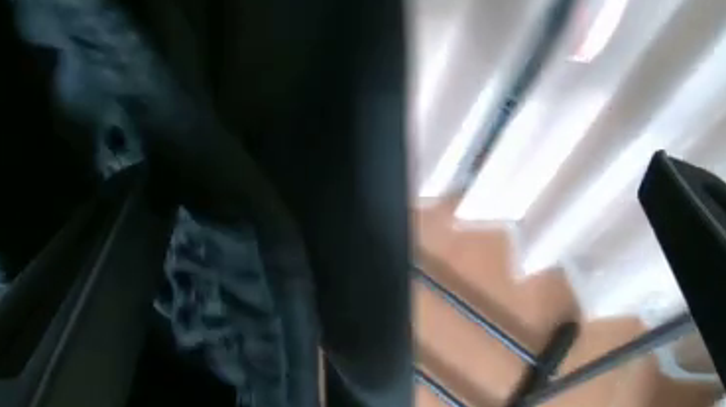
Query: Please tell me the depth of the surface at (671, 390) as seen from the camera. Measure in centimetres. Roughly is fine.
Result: It's about 127 cm away.
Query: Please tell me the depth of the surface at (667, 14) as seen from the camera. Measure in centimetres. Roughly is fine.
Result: It's about 80 cm away.
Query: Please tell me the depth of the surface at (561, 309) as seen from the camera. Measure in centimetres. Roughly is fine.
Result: It's about 132 cm away.
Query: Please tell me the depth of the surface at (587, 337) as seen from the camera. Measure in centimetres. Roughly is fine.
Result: It's about 129 cm away.
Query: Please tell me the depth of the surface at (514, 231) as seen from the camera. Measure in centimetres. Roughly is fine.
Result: It's about 135 cm away.
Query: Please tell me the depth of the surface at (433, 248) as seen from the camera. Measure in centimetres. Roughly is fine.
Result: It's about 134 cm away.
